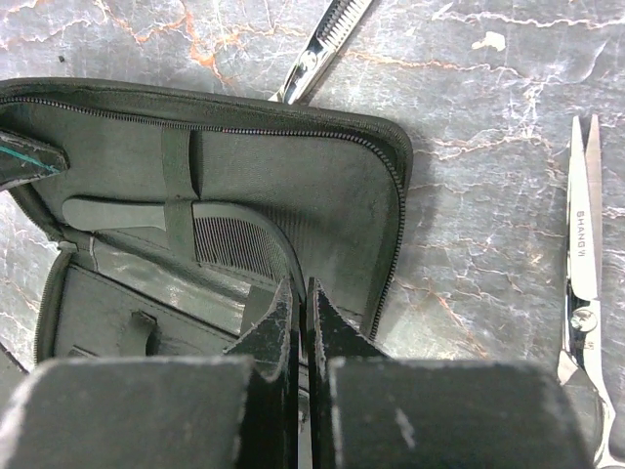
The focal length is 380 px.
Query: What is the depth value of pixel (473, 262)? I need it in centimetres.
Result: Depth: 15.5cm.
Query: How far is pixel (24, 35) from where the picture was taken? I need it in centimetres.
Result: It's about 25.5cm away.
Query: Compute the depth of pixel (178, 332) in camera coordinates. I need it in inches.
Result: Roughly 8.7in.
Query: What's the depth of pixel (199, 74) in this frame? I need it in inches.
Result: Maybe 7.8in.
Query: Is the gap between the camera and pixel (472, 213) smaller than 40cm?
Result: yes
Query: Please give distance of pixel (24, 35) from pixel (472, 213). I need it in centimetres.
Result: They're about 30.4cm apart.
